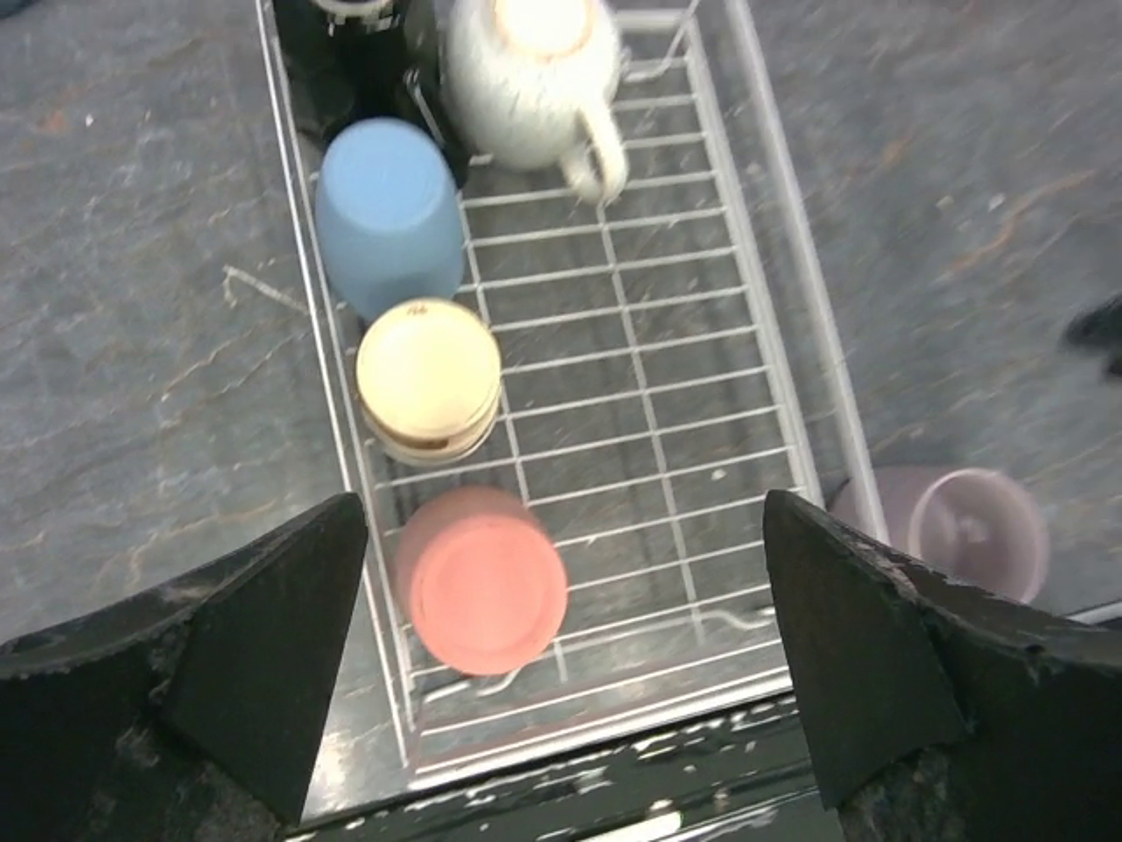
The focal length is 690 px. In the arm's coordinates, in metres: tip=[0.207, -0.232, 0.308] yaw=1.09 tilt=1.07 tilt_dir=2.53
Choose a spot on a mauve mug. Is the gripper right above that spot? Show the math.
Mauve mug: at (968, 521)
Spot straight below the gripper: (496, 522)
Gap right in the picture ≈ 0.324 m
Gap up in the picture ≈ 0.001 m
Picture right, in the arm's axes = (cos(yaw), sin(yaw)) = (cos(1.09), sin(1.09)) = (0.462, 0.887)
Picture up, in the arm's axes = (-sin(yaw), cos(yaw)) = (-0.887, 0.462)
Move = gap right * picture right + gap up * picture up = 0.324 * (0.462, 0.887) + 0.001 * (-0.887, 0.462) = (0.149, 0.288) m
New position = tip + move = (0.207, -0.232) + (0.149, 0.288) = (0.356, 0.056) m
Length of the move = sqrt(0.149^2 + 0.288^2) = 0.324 m
Lined up (within 0.02 m)? 0.324 >= 0.02, so no
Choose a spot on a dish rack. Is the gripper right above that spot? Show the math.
Dish rack: at (649, 428)
Spot straight below the gripper: (496, 522)
Gap right in the picture ≈ 0.121 m
Gap up in the picture ≈ 0.066 m
Picture right, in the arm's axes = (cos(yaw), sin(yaw)) = (cos(1.09), sin(1.09)) = (0.462, 0.887)
Picture up, in the arm's axes = (-sin(yaw), cos(yaw)) = (-0.887, 0.462)
Move = gap right * picture right + gap up * picture up = 0.121 * (0.462, 0.887) + 0.066 * (-0.887, 0.462) = (-0.003, 0.138) m
New position = tip + move = (0.207, -0.232) + (-0.003, 0.138) = (0.204, -0.094) m
Length of the move = sqrt((-0.003)^2 + 0.138^2) = 0.138 m
Lined up (within 0.02 m)? 0.138 >= 0.02, so no
